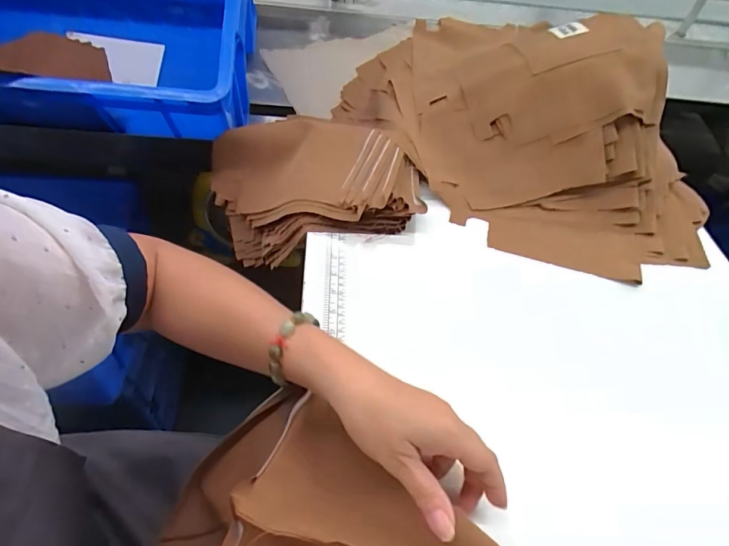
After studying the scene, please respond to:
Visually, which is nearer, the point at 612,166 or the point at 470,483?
the point at 470,483

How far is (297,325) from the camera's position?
33.4 cm

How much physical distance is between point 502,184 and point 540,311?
0.178m

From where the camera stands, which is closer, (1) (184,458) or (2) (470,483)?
(2) (470,483)

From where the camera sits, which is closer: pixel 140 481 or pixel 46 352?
pixel 46 352

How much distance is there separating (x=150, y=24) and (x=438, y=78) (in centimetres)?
52.5

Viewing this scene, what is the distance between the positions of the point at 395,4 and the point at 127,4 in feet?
1.628

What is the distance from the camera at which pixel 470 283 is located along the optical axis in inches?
21.23

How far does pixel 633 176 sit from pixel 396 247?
0.320m

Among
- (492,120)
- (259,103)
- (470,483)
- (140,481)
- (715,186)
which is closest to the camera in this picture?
(470,483)

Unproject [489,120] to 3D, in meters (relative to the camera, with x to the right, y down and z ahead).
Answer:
(0.174, -0.215, 0.624)

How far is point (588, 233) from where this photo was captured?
566 mm

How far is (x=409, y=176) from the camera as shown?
0.568 m

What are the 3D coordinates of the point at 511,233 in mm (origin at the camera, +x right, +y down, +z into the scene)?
(184, -50, 555)

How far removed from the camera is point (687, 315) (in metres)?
0.522

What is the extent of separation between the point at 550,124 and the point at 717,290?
28.4 centimetres

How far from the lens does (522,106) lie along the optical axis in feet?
1.965

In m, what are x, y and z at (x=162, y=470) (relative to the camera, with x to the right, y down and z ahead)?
(-0.211, 0.206, 0.428)

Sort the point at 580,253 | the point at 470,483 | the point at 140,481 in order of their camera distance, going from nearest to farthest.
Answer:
the point at 470,483 → the point at 140,481 → the point at 580,253

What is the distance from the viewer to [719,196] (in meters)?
1.210

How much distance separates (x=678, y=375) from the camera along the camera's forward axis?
0.506 meters

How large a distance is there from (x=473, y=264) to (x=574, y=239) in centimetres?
13.3

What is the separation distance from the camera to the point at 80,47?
716 mm
